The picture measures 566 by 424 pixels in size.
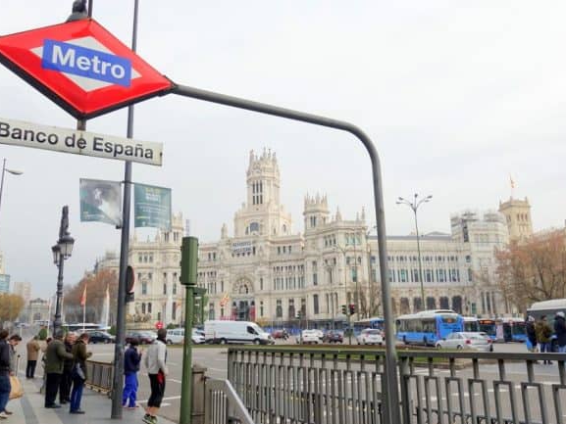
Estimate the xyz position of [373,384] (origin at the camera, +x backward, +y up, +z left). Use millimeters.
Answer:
(-5542, -1932, -1010)

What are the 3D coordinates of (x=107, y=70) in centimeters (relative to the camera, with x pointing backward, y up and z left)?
(-463, 131, 162)

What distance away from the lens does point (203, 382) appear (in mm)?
7768

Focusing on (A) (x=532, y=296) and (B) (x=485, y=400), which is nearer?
(B) (x=485, y=400)

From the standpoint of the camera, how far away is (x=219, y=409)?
7.20 m

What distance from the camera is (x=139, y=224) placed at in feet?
37.6

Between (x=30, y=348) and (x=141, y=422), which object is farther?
(x=30, y=348)

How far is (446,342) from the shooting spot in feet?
111

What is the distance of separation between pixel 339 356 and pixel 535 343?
18.3m

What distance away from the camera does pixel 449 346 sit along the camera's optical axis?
33.6 m

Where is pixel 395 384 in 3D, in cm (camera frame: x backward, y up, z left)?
(-526, -183, -120)

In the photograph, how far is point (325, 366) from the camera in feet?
20.2

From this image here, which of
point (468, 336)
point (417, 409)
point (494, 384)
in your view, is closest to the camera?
point (494, 384)

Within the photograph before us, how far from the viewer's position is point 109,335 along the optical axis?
199 ft

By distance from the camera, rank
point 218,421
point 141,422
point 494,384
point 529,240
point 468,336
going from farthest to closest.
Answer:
point 529,240 → point 468,336 → point 141,422 → point 218,421 → point 494,384

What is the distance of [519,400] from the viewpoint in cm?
429

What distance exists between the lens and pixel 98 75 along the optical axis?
4564 millimetres

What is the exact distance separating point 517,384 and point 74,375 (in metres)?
10.0

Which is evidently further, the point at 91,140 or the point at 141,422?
the point at 141,422

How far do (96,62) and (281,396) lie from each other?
4741 millimetres

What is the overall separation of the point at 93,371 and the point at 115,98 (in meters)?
13.4

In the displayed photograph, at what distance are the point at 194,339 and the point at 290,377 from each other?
4828 cm

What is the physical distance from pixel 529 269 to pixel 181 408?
64088 millimetres
